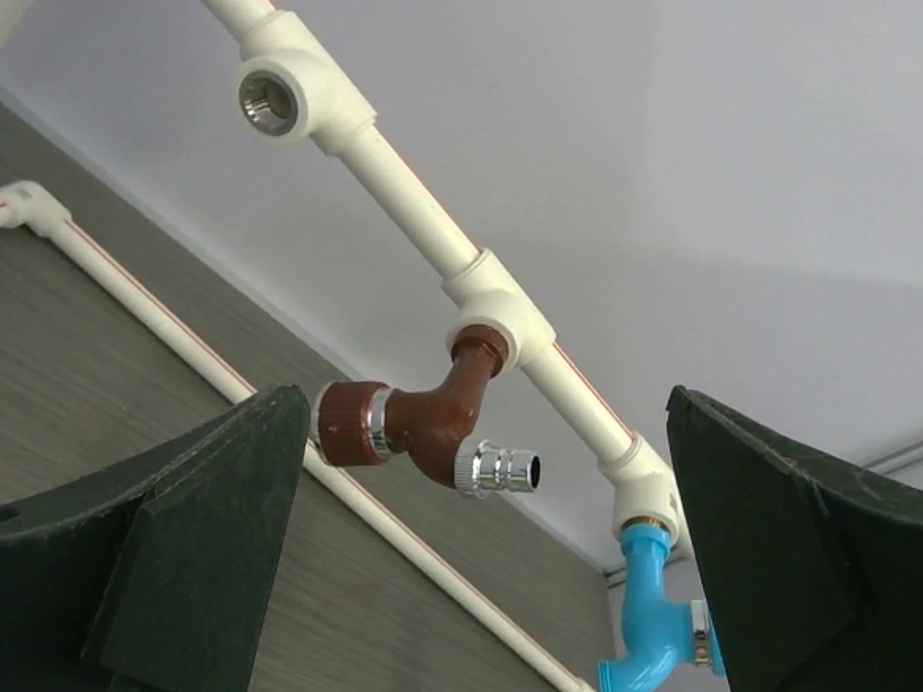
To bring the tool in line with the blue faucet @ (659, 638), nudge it right.
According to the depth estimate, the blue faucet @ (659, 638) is 29.0 centimeters from the camera.
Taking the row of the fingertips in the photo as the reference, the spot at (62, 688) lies below it.
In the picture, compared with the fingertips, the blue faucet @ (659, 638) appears lower.
